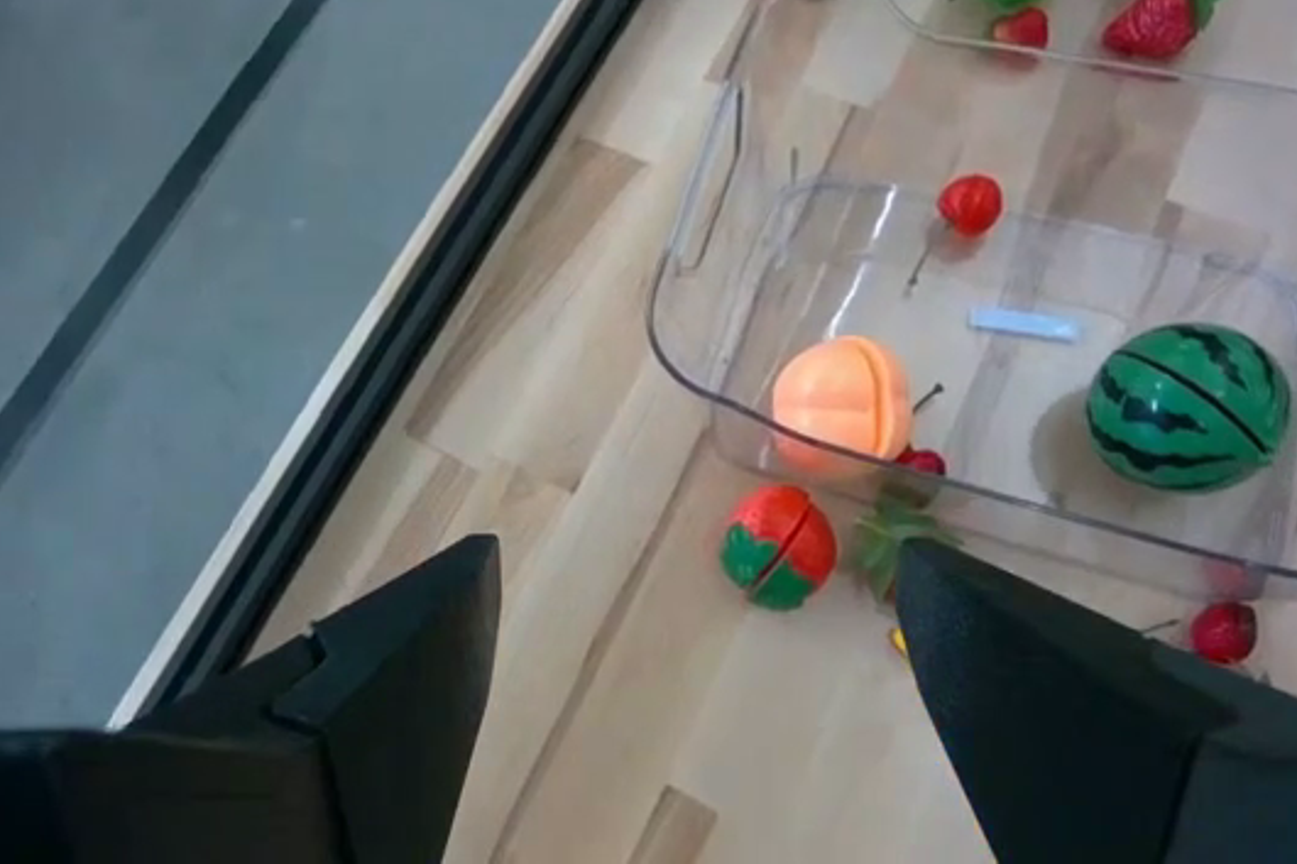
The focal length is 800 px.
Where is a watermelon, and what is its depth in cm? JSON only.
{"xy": [1190, 390], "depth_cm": 26.7}
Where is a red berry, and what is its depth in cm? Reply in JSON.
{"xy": [1222, 632], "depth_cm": 28.1}
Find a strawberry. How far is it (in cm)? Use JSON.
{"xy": [1021, 30], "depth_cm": 36.7}
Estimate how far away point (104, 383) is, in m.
1.430
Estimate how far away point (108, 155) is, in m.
1.592
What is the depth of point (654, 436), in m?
0.349
